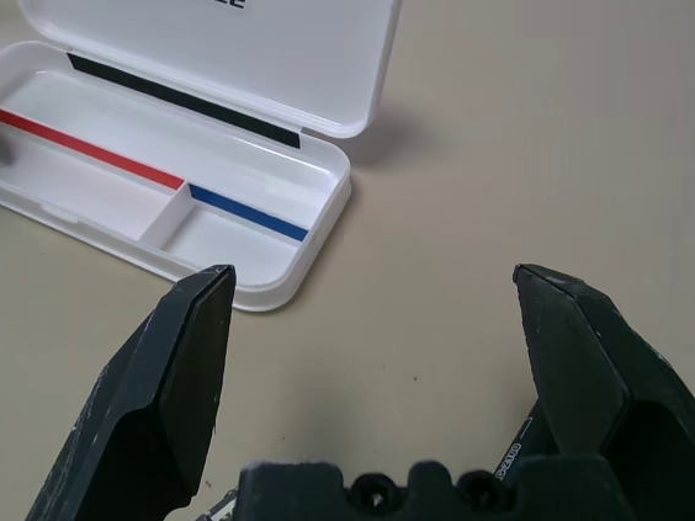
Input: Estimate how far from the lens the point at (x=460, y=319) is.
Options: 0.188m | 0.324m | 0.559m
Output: 0.188m
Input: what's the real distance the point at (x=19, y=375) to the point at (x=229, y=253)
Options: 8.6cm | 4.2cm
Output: 8.6cm
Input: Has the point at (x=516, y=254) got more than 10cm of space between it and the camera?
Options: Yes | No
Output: Yes
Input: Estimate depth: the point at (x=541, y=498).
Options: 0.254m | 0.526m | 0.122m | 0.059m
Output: 0.059m
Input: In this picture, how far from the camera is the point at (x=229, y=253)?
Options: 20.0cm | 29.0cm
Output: 20.0cm
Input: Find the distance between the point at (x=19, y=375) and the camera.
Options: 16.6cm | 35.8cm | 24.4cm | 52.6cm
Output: 16.6cm
